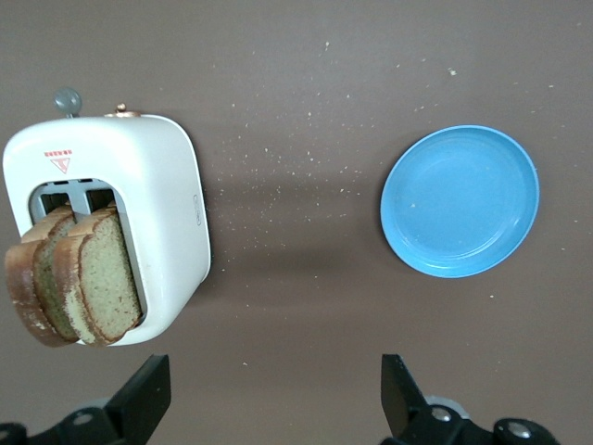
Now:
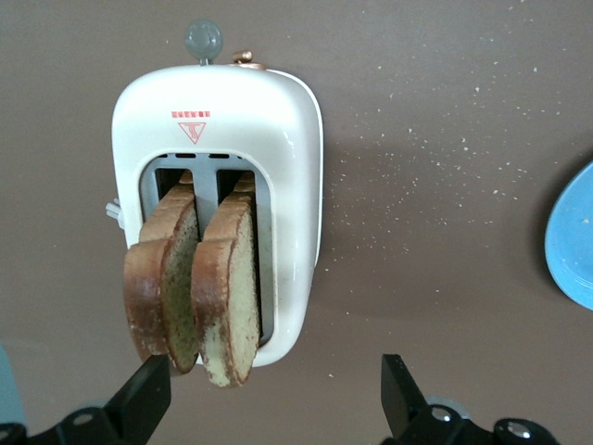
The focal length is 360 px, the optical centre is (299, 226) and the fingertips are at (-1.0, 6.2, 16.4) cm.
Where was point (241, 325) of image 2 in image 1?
[107, 299]
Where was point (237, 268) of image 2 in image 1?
[96, 255]
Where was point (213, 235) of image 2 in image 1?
[74, 233]
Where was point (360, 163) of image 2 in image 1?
[233, 179]
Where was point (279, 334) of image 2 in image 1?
[152, 311]
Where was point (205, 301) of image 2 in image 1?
[62, 275]
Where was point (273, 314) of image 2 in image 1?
[144, 295]
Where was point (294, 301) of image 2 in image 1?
[160, 283]
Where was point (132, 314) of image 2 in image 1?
[13, 292]
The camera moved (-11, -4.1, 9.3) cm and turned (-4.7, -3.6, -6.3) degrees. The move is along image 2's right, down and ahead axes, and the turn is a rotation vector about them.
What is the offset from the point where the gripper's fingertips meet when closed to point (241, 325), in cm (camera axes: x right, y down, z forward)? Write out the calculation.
In image 1: (107, 299)
Lens distortion: small
With the camera's turn undone = (107, 299) rotated by (4.7, 3.6, 6.3) degrees = (132, 248)
Disparity in x = 132 - 241 = -109 px
Pixels from centre = 132 - 299 = -167 px
Depth = (focal length * move right - pixels from centre * move ahead) / disparity = (360 * (-11) - (-167) * 9.3) / (-109) = (-3960 - (-1553.1)) / (-109) = -2406.9 / (-109) = 22.1 cm
Right of the camera = (x - centre x) * depth / focal length = (241 - 299) * 22.1 / 360 = -3.6 cm
Down from the camera = (y - centre y) * depth / focal length = (325 - 226) * 22.1 / 360 = 6.1 cm
Offset = (right, down, depth) - fingertips = (-3.6, 6.1, 22.1) - (-1.0, 6.2, 16.4) = (-2.6, -0.1, 5.7) cm
If I closed now, would that point be between the fingertips? no
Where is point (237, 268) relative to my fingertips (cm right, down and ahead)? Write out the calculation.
In image 1: (96, 255)
Lens distortion: small
With the camera's turn undone = (96, 255) rotated by (4.7, 3.6, 6.3) degrees = (125, 205)
Disparity in x = 125 - 237 = -112 px
Pixels from centre = 125 - 299 = -174 px
Depth = (focal length * move right - pixels from centre * move ahead) / disparity = (360 * (-11) - (-174) * 9.3) / (-112) = (-3960 - (-1618.2)) / (-112) = -2341.8 / (-112) = 20.9 cm
Right of the camera = (x - centre x) * depth / focal length = (237 - 299) * 20.9 / 360 = -3.6 cm
Down from the camera = (y - centre y) * depth / focal length = (268 - 226) * 20.9 / 360 = 2.4 cm
Offset = (right, down, depth) - fingertips = (-3.6, 2.4, 20.9) - (-1.0, 6.2, 16.4) = (-2.6, -3.8, 4.5) cm
If I closed now, would that point be between the fingertips? no
